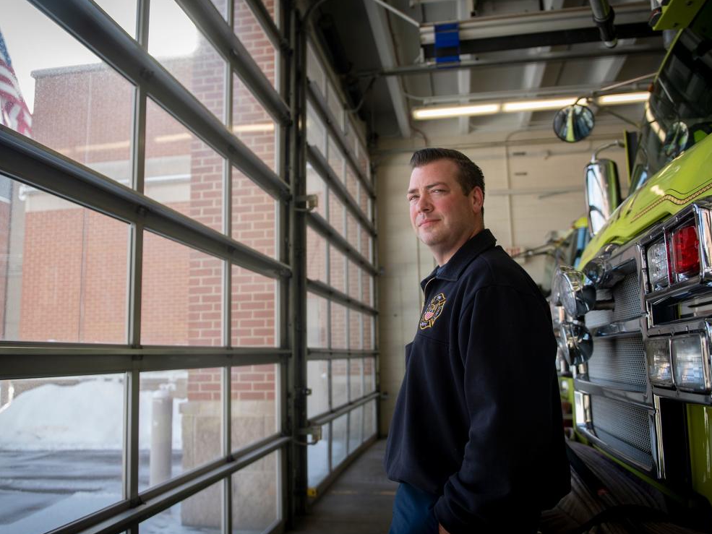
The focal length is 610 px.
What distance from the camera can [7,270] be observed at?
221 centimetres

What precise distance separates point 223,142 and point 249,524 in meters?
2.83

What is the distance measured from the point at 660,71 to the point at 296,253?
3491 mm

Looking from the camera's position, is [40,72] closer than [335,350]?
Yes

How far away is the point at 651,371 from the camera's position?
2.19 metres

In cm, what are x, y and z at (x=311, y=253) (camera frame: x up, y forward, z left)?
(14, 650, 48)

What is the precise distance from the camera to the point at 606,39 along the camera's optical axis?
13.1 ft

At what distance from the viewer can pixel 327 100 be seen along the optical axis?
25.9 ft

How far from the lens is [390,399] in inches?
444

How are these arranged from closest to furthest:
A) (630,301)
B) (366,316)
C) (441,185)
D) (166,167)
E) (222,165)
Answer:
(441,185)
(630,301)
(166,167)
(222,165)
(366,316)

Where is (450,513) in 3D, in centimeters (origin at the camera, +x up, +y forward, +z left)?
(-65, 159, -25)

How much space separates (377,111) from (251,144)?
6.76m

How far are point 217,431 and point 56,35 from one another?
2.58 m

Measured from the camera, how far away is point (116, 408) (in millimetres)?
2791

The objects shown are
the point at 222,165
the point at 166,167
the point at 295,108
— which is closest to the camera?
the point at 166,167

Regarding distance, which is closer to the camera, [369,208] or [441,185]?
[441,185]

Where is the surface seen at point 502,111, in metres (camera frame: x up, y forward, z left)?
(2.35, 9.23, -2.22)

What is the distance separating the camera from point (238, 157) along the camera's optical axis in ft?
14.3

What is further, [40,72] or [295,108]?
[295,108]

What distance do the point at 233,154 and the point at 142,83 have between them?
1.18 m

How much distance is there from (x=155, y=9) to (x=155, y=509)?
8.80 feet

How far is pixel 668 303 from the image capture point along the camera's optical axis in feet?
6.71

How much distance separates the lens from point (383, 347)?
37.4 ft
